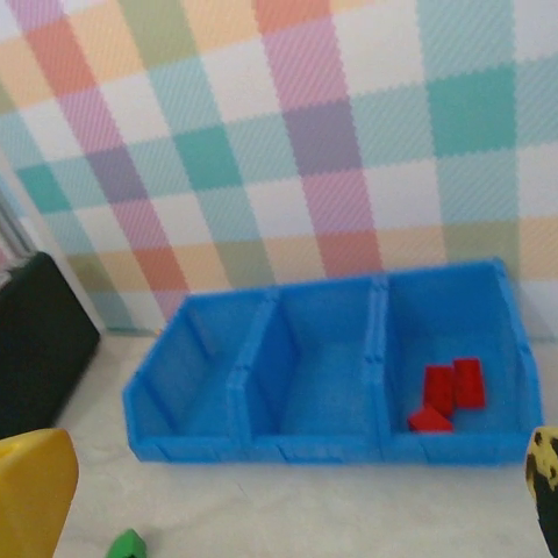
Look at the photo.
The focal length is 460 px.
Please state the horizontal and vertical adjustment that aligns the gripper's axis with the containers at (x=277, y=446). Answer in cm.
It's 2.0 cm to the left and 30.8 cm down.
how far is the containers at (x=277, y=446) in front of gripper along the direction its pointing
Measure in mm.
297 mm ahead.
